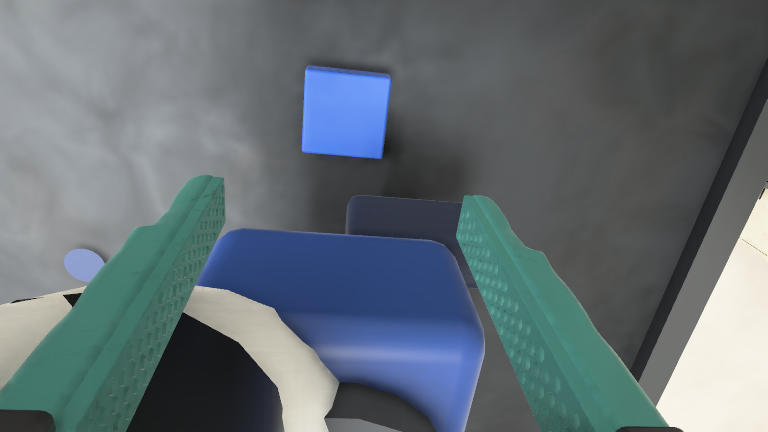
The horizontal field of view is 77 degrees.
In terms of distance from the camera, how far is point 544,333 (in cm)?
10.3

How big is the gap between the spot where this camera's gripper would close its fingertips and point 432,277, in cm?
7.6

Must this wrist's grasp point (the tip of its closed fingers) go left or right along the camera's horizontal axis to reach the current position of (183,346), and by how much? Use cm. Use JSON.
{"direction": "left", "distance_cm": 4.1}

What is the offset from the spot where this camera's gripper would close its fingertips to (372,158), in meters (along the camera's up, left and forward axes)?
(0.039, -0.005, 0.187)

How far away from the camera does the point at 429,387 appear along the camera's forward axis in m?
0.20

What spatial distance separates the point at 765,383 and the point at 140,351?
2107mm

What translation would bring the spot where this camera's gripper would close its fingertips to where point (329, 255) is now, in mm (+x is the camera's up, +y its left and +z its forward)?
(-22, 13, 66)

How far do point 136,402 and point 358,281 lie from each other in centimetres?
12.9

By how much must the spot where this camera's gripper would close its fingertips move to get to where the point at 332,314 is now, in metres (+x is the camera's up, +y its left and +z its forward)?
(-0.043, 0.008, 0.027)

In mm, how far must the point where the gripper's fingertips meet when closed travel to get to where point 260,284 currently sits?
64

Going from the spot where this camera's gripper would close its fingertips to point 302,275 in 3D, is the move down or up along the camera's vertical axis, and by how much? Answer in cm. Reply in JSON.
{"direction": "down", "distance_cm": 2.9}

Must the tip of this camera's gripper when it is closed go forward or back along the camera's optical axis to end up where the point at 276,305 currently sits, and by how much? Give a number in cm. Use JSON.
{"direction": "forward", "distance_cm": 2.7}

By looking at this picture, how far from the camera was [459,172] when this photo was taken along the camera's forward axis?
0.36m

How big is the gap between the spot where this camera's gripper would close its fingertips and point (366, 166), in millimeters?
193

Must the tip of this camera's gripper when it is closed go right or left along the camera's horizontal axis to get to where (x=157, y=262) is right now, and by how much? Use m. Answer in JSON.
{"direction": "left", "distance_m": 0.038}

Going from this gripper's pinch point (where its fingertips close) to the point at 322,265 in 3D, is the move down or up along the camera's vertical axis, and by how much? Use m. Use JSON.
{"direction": "down", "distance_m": 0.026}

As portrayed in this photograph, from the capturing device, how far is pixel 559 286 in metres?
0.12

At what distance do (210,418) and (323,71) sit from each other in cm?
23.7

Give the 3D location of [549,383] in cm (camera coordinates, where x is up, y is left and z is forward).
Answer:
(-3.4, -3.4, 9.8)

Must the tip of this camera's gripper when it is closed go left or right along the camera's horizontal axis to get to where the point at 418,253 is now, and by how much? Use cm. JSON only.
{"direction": "right", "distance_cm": 3.1}
